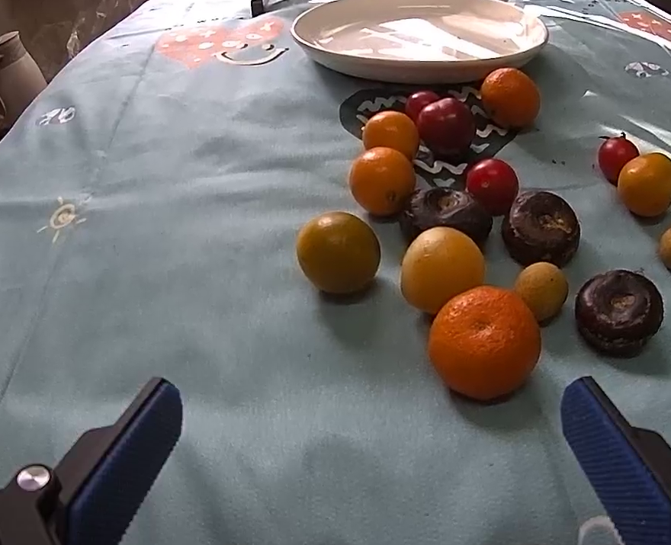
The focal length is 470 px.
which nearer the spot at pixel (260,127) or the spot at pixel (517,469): the spot at pixel (517,469)
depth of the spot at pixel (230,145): 33.2 centimetres
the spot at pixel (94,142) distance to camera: 36.0 centimetres
